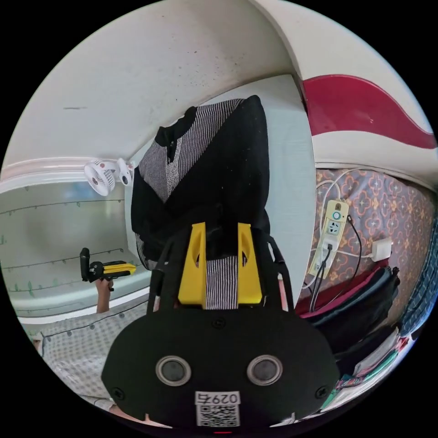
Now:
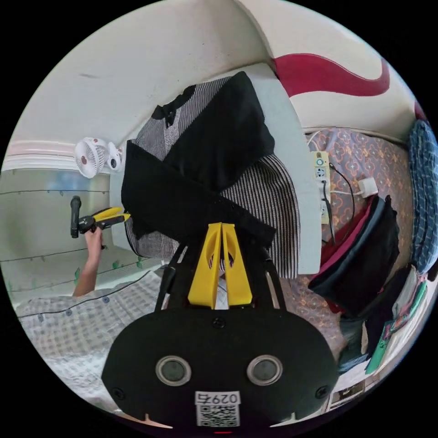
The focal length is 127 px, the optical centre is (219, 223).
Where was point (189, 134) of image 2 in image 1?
[186, 184]
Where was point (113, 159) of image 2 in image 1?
[124, 177]
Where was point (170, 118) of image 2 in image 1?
[171, 150]
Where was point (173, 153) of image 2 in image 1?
[172, 200]
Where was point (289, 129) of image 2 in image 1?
[296, 210]
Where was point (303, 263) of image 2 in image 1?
hidden
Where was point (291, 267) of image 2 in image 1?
hidden
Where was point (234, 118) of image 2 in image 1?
[230, 187]
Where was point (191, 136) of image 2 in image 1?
[188, 187]
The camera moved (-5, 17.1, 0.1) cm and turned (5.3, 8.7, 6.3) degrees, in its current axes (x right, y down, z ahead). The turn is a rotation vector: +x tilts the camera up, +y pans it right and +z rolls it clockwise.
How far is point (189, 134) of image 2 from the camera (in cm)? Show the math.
In image 1: (186, 184)
Lens distortion: too large to triangulate
Estimated depth ≈ 27.3 cm
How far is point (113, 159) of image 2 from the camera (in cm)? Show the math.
In image 1: (124, 177)
Lens distortion: too large to triangulate
Estimated depth ≈ 43.0 cm
